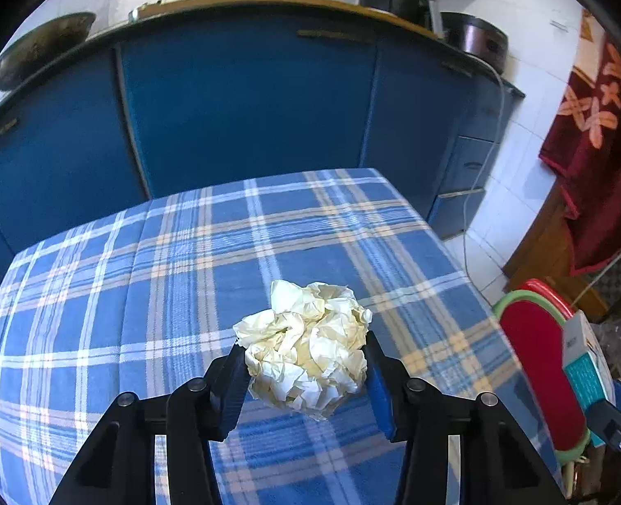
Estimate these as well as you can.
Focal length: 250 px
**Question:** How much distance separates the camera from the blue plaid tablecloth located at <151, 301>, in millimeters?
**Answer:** 153

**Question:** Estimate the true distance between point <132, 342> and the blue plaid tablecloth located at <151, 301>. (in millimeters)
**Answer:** 34

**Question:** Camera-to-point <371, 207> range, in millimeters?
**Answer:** 239

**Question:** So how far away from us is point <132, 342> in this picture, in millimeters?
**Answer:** 129

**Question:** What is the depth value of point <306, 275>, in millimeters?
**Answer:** 178

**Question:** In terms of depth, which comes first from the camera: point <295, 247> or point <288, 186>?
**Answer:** point <295, 247>

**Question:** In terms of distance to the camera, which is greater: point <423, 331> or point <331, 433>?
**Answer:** point <423, 331>

